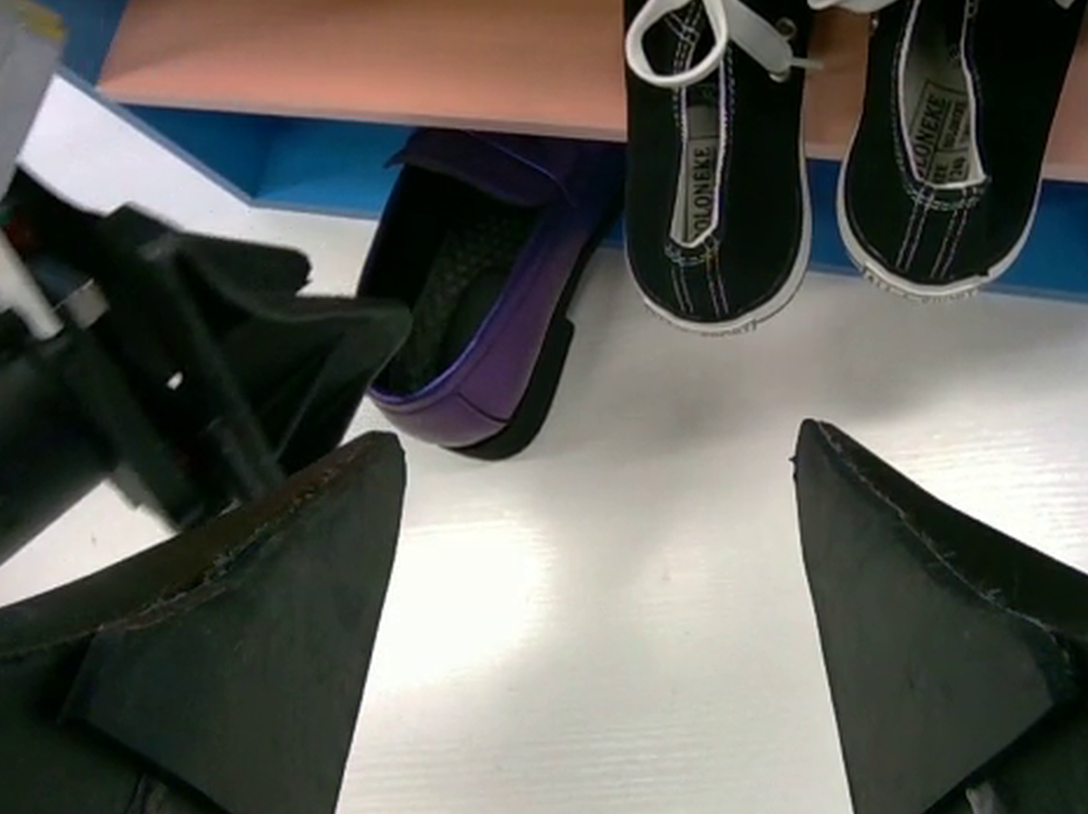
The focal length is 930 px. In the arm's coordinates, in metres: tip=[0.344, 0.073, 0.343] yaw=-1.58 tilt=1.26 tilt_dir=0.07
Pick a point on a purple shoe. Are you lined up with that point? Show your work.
Purple shoe: at (445, 242)
Where the gripper would land, going straight down: (778, 609)
Offset right in the picture ≈ -0.154 m
Offset up in the picture ≈ 0.182 m
Picture right, in the arm's axes = (cos(yaw), sin(yaw)) = (cos(-1.58), sin(-1.58)) = (-0.009, -1.000)
Picture up, in the arm's axes = (-sin(yaw), cos(yaw)) = (1.000, -0.009)
Move = offset right × picture right + offset up × picture up = -0.154 × (-0.009, -1.000) + 0.182 × (1.000, -0.009) = (0.183, 0.152) m
Goal = tip + move = (0.344, 0.073) + (0.183, 0.152) = (0.527, 0.225) m
Distance to move = √(0.183² + 0.152²) = 0.238 m
Lined up (within 0.02 m)? 0.238 ≥ 0.02, so no
